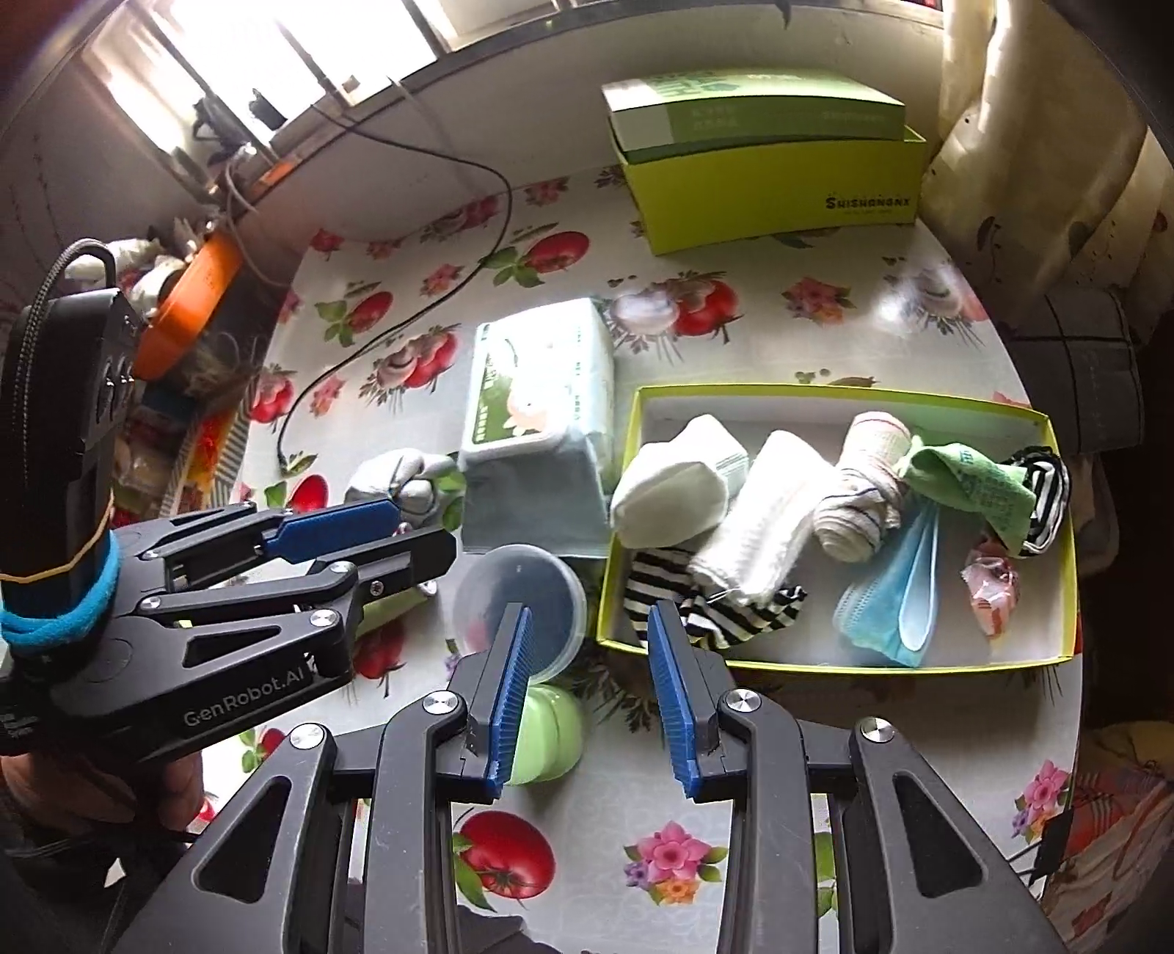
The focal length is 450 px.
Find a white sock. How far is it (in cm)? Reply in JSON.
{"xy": [672, 489], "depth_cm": 21.0}
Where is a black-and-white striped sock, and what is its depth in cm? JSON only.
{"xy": [719, 607], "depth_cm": 21.2}
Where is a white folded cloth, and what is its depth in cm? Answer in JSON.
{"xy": [771, 507], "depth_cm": 21.4}
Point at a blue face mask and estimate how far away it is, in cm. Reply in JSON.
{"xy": [892, 602], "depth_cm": 18.2}
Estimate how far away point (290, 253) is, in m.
0.504
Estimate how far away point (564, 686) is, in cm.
25.0
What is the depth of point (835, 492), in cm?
19.9
